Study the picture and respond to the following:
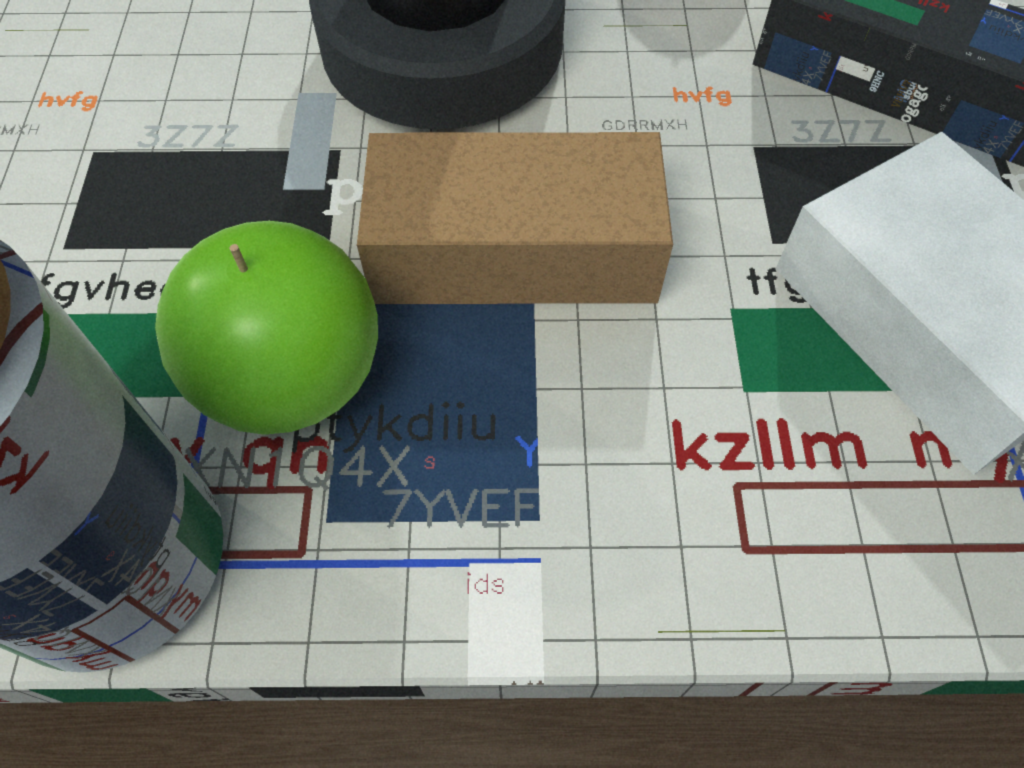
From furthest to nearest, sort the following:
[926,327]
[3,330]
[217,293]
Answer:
[926,327] > [217,293] > [3,330]

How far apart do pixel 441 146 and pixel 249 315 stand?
0.353 feet

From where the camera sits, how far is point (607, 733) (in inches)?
37.27

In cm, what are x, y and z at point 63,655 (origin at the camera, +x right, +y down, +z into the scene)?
(-12.4, 7.5, 23.6)

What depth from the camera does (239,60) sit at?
39.3 centimetres

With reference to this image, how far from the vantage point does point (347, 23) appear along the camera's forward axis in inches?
13.79

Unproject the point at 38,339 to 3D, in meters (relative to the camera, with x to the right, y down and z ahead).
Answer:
(-0.093, -0.009, 0.169)

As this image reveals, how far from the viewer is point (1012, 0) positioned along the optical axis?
0.412 meters

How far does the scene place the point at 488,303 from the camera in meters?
0.325

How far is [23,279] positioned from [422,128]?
0.739ft

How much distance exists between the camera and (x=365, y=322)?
27.2 cm

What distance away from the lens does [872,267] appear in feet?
0.943

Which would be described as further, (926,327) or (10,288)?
(926,327)

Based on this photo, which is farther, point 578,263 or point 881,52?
point 881,52

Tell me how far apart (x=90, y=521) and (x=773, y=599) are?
0.650 ft

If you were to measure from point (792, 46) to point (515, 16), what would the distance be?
122mm

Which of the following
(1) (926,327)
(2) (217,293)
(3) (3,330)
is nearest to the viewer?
(3) (3,330)

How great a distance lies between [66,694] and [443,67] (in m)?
0.260

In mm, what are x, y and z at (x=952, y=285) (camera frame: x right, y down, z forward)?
(146, -33, 284)

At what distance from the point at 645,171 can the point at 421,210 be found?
0.082 meters

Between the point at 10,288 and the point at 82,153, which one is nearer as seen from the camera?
the point at 10,288

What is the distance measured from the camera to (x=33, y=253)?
339mm

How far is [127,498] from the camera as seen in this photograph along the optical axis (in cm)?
20.8
